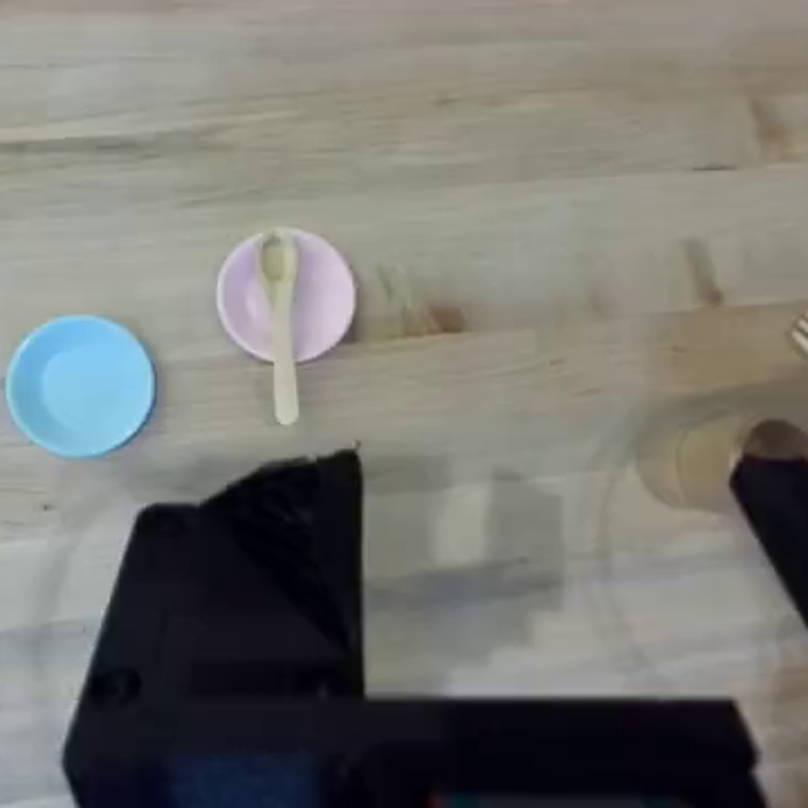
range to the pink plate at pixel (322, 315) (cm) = 47.2
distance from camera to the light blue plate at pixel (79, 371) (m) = 0.455
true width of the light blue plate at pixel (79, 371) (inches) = 3.0
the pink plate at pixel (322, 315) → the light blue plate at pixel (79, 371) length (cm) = 13.9
